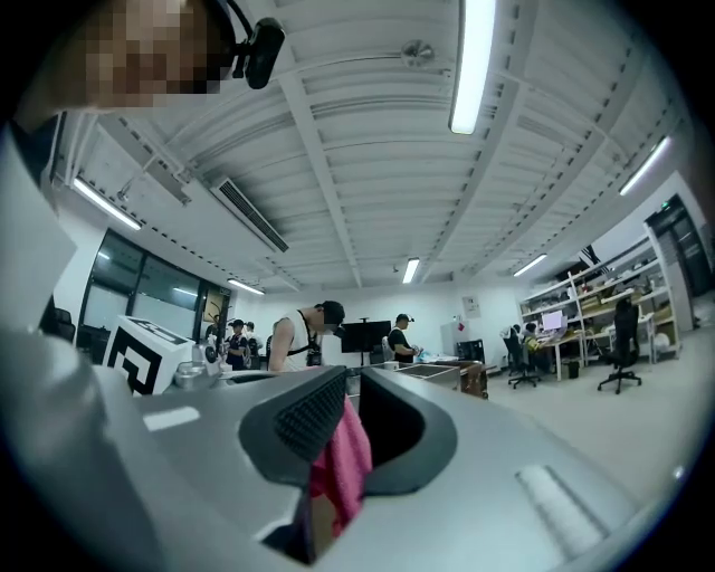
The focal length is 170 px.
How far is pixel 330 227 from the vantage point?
2966mm

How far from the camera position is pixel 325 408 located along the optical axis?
7.6 cm

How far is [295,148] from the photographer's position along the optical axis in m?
1.684

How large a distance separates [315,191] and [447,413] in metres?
2.648

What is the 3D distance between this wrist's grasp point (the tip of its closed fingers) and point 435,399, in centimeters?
6.3

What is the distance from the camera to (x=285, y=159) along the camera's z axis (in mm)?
1807

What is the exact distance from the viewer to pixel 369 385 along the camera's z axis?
88 millimetres

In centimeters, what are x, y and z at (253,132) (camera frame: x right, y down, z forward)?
(-118.8, -168.7, 143.1)

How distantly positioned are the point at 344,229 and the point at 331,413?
9.775 feet

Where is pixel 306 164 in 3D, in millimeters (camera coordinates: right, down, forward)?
(-615, -1434, 1895)

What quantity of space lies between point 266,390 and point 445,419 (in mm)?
73

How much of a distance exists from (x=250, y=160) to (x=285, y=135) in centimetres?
62.0

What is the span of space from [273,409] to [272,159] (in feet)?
8.350

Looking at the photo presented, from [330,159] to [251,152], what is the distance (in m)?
1.023

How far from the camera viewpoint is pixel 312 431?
0.214 ft

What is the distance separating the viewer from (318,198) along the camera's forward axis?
2.386m

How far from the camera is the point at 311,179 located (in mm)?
2092

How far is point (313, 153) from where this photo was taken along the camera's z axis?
171.2cm

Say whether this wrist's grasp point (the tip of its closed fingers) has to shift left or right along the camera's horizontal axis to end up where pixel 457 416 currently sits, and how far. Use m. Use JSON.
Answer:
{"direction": "right", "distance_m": 0.045}

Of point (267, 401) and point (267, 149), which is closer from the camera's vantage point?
point (267, 401)

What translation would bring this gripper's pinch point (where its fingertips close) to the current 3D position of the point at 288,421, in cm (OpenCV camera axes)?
(-2.0, 0.6, -5.3)

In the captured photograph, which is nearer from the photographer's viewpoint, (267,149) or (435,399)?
(435,399)

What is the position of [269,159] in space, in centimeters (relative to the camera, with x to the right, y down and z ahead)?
(-108.8, -150.7, 177.9)

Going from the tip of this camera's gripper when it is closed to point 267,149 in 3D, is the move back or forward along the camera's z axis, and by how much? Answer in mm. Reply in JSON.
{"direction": "forward", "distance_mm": 1548}

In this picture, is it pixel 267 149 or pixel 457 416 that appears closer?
pixel 457 416
